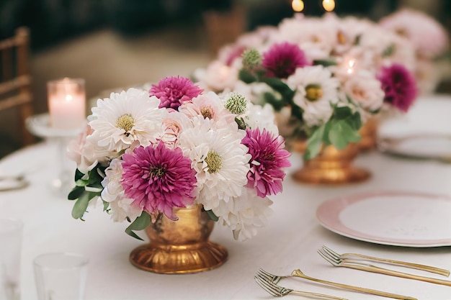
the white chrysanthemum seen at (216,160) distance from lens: 122 centimetres.
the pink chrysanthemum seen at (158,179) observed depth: 119 centimetres.
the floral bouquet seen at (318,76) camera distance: 157 centimetres.
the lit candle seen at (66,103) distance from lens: 166 centimetres.
